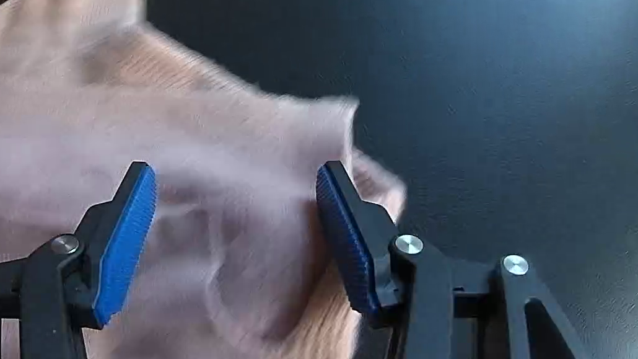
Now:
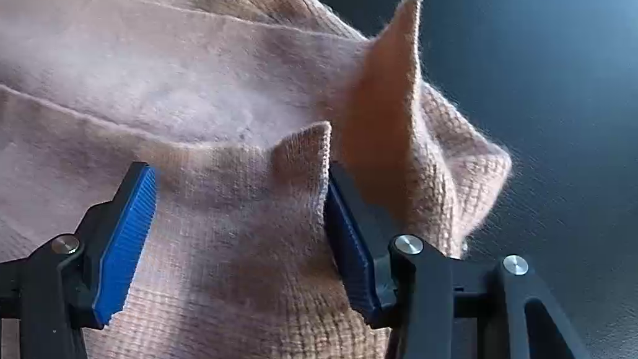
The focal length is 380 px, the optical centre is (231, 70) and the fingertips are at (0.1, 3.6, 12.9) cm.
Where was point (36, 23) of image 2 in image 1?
out of view
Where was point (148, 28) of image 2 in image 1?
[49, 109]
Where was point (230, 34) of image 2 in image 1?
[120, 105]
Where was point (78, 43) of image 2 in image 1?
out of view
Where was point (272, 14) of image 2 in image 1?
[155, 79]
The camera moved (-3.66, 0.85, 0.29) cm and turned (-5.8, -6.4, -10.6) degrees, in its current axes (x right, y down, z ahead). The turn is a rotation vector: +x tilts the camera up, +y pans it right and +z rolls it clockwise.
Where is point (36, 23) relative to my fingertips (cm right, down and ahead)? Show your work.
Match in image 1: out of view, so can't triangulate
Depth ≈ 23.0 cm
Right of the camera ≈ -13.1 cm
Down from the camera ≈ -3.2 cm
From the fingertips = (right, down, depth) − fingertips = (-13.1, -3.2, 23.0) − (0.1, 3.6, 12.9) = (-13.2, -6.8, 10.1) cm
Between the fingers? no
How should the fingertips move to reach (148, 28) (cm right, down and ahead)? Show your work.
Match in image 1: (49, 109)
Lens distortion: too large to triangulate
Depth ≈ 20.4 cm
Right of the camera ≈ -4.6 cm
Down from the camera ≈ -2.3 cm
From the fingertips = (right, down, depth) − fingertips = (-4.6, -2.3, 20.4) − (0.1, 3.6, 12.9) = (-4.7, -5.9, 7.5) cm
Between the fingers? no
